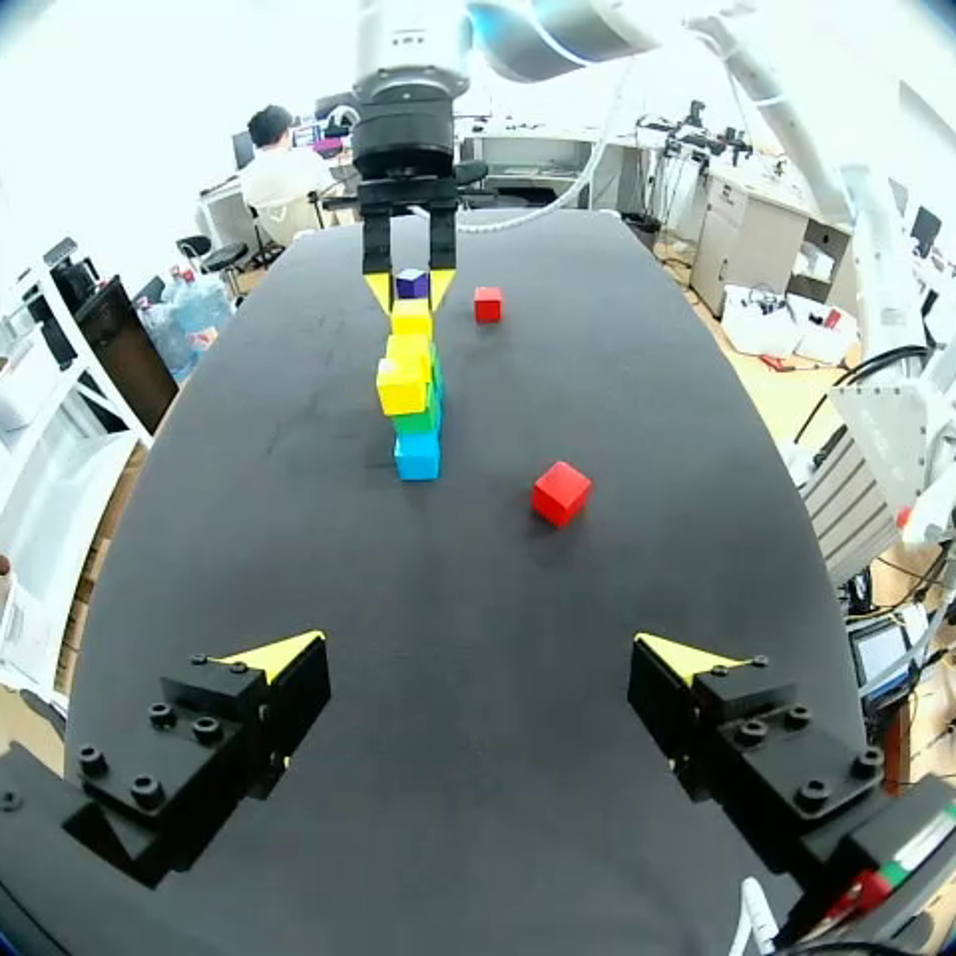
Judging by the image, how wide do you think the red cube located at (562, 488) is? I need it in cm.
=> I'd say 3.6 centimetres.
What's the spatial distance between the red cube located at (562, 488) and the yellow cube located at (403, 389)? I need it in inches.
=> 5.2 inches or so.
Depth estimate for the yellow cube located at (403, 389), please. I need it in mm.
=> It's 281 millimetres away.
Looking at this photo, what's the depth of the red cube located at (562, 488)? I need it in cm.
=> Close to 29.3 centimetres.
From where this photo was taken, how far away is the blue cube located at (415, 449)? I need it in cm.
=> 31.8 centimetres, roughly.
